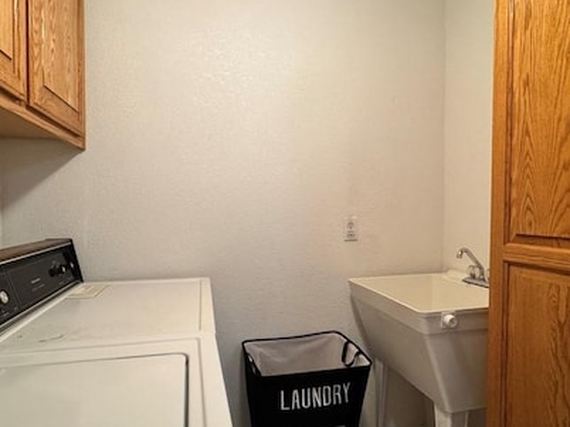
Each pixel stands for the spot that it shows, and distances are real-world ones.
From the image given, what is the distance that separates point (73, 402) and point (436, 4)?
229 cm

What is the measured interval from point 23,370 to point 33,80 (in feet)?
2.69

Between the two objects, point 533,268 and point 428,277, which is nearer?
point 533,268

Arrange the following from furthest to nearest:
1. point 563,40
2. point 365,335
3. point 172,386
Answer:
point 365,335 > point 563,40 > point 172,386

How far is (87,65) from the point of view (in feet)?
5.32

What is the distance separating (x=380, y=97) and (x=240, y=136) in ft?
2.51

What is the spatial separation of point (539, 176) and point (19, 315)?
1.50 metres

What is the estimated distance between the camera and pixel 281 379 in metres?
1.42

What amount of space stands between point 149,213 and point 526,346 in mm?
1501

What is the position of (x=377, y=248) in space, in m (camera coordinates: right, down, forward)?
(0.48, 0.19, 1.94)

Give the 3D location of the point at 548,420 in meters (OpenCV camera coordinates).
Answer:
(0.69, 0.54, 0.97)

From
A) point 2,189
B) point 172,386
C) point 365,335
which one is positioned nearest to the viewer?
point 172,386

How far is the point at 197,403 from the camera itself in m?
0.61

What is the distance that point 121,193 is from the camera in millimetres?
1668

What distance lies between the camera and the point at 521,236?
3.54 ft

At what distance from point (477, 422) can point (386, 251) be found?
0.89 m

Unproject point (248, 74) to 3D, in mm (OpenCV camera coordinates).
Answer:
(-173, -658, 1773)

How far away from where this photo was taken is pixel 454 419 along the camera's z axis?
1.34m

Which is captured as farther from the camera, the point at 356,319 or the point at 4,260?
the point at 356,319

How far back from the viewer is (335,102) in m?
1.88

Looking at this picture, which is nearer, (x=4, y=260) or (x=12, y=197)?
(x=4, y=260)

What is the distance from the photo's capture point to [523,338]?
3.45 ft

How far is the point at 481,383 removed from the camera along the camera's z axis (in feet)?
4.39
